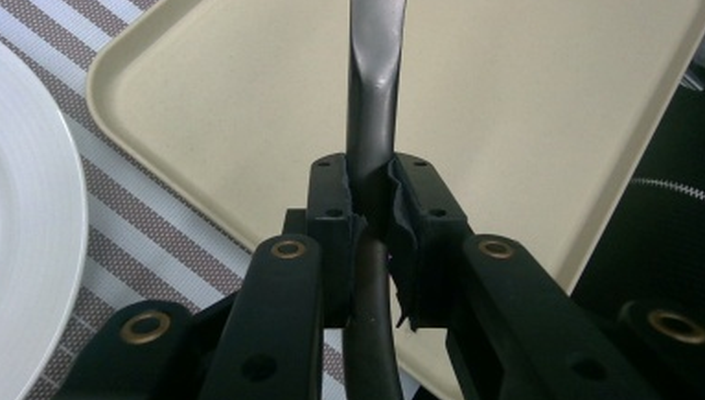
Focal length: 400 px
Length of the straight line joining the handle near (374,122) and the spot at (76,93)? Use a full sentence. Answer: Measured in 3D, the distance from the handle near (374,122) to the spot at (76,93) is 6.9 inches.
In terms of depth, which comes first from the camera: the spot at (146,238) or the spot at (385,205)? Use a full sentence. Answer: Between the spot at (146,238) and the spot at (385,205), the lens is nearest to the spot at (385,205).
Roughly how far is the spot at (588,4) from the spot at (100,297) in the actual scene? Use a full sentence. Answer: The distance of the spot at (588,4) from the spot at (100,297) is about 14.1 inches.
